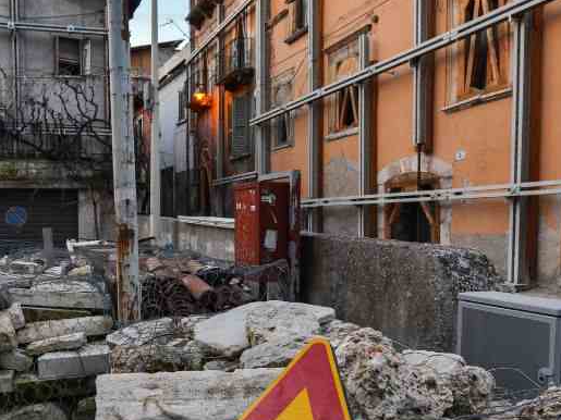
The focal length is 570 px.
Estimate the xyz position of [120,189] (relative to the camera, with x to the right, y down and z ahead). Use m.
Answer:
(-1.48, -0.18, 5.06)

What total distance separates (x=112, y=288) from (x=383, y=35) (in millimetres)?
8775

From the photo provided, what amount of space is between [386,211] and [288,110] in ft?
15.4

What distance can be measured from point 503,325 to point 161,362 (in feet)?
6.46

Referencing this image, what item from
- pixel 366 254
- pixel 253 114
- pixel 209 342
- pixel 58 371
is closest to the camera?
pixel 209 342

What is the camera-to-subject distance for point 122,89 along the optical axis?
513 cm

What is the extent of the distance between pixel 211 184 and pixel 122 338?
17155 mm

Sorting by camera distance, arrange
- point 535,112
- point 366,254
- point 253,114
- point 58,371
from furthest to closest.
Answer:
point 253,114
point 535,112
point 366,254
point 58,371

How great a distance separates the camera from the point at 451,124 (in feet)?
35.1

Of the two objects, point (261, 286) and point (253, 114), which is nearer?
point (261, 286)

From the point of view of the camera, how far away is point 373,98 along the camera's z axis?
12680 mm

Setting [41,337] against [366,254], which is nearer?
[41,337]

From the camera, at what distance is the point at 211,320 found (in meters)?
3.97

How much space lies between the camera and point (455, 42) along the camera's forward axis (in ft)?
34.9

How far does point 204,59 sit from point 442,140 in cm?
1368

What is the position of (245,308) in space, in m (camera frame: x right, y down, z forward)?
(-0.26, 0.71, 3.99)

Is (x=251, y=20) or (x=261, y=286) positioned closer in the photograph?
(x=261, y=286)

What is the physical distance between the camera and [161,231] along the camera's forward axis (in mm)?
14114

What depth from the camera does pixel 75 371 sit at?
14.2ft

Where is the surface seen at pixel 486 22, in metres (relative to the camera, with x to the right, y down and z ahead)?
(3.00, -2.78, 9.55)

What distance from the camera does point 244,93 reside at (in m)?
18.7

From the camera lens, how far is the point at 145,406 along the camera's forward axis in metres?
2.24

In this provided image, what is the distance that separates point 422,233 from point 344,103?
3.77m
